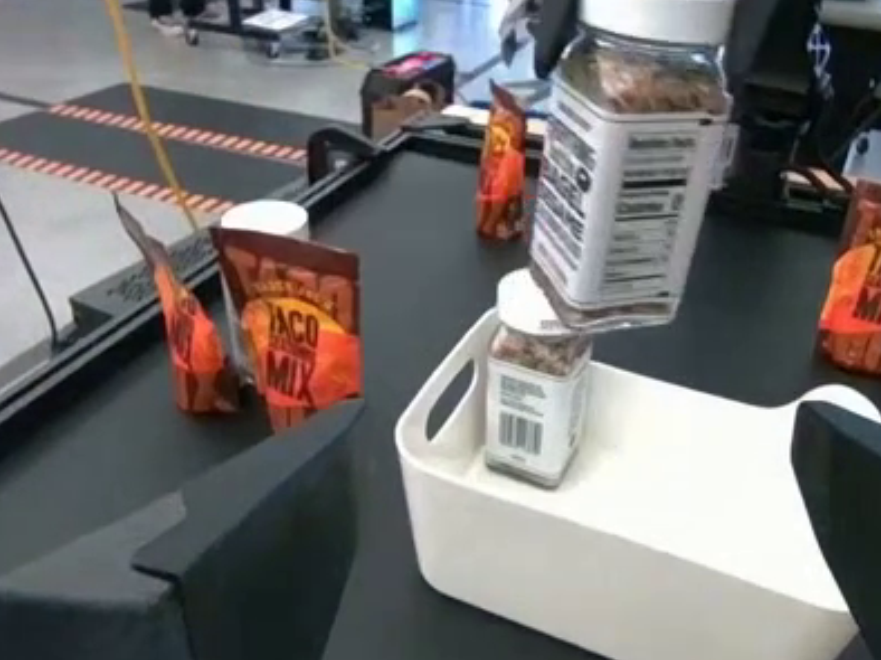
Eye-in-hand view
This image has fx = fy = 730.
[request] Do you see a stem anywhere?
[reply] no
[request] Do you see a white-capped spice jar anywhere?
[reply] yes
